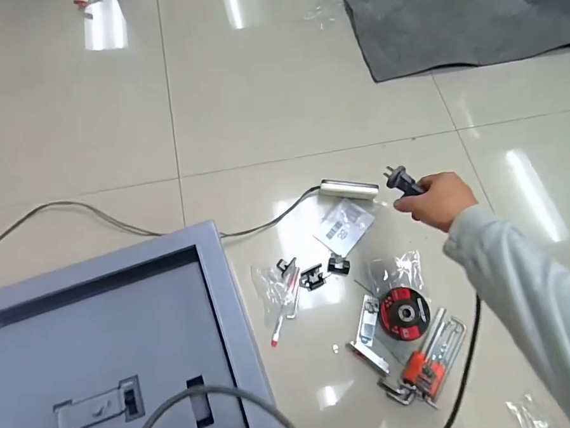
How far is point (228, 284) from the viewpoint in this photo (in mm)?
519

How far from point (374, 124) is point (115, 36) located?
2.124ft

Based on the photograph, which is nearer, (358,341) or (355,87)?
(358,341)

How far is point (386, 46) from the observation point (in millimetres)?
882

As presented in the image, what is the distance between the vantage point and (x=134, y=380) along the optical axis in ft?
1.633

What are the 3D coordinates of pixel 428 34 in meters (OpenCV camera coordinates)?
(0.342, -0.428, 0.885)

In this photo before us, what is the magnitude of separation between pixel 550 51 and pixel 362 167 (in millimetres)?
562

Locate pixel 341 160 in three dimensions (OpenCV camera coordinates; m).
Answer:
(0.116, -0.110, 0.757)

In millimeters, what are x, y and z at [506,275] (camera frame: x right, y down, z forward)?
(205, 57, 343)

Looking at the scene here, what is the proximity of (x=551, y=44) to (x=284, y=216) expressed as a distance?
73.1 centimetres

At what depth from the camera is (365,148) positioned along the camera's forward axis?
769mm

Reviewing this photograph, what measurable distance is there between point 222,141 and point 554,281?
24.47 inches

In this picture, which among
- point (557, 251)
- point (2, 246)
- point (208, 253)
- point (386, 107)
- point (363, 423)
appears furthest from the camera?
point (557, 251)

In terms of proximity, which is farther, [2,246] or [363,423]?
[2,246]

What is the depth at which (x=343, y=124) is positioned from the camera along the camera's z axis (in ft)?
2.578

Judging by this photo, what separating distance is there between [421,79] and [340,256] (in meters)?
0.456

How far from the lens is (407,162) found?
29.76 inches

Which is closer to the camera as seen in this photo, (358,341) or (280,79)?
(358,341)

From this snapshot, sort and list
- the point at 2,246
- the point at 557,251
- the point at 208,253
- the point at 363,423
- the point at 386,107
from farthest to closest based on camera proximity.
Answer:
the point at 557,251, the point at 386,107, the point at 2,246, the point at 363,423, the point at 208,253

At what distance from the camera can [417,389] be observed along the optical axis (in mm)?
606

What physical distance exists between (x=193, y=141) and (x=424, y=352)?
1.952 feet

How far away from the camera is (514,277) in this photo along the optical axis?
337 millimetres

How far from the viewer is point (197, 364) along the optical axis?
0.511m
